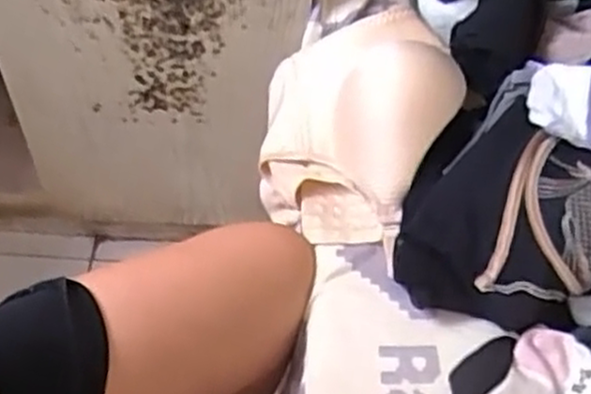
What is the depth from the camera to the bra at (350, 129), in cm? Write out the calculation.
Edges: (389, 7), (389, 253)
Actual size across the view ≈ 22.3 cm
Size in the image = 253 - 7 = 246 px
Focal length ≈ 750 px
Depth = focal length * actual size / size in the image = 750 * 22.3 / 246 = 68.0 cm
